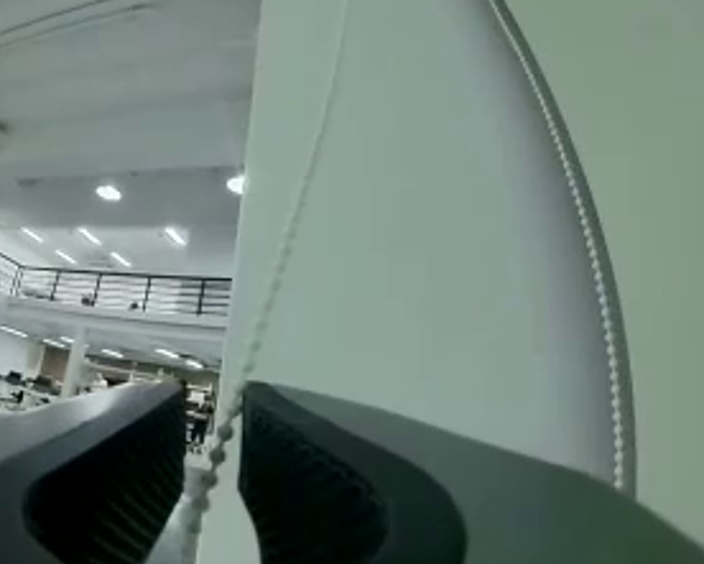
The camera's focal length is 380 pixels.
- sensor-to-surface at column 353, row 251 distance: 8.9 inches
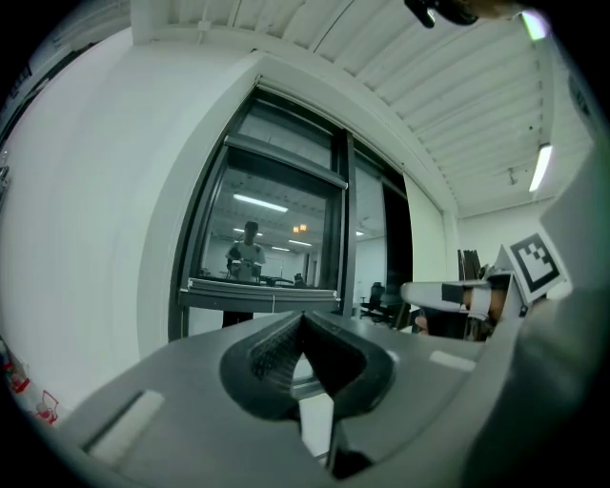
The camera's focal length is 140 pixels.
- sensor-to-pale panel near column 425, row 251 distance: 50.4 inches
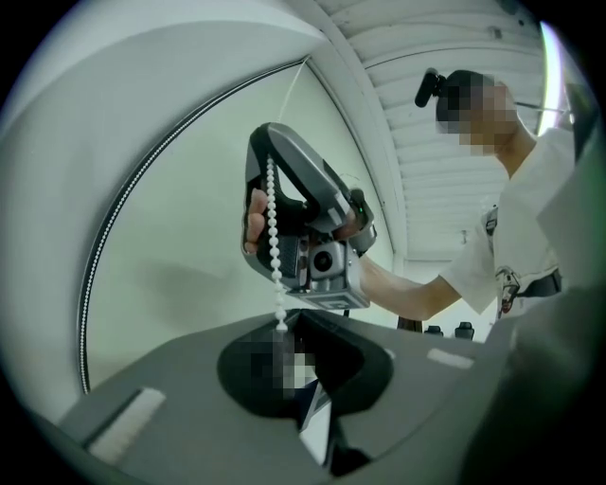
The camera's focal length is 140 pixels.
- sensor-to-surface at column 338, row 136 distance: 28.9 inches
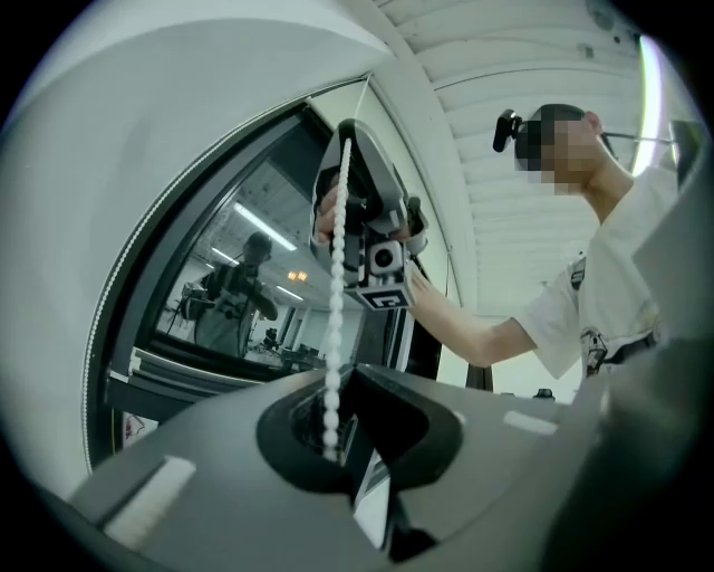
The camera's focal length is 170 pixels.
- sensor-to-surface at column 399, row 321 distance: 27.9 inches
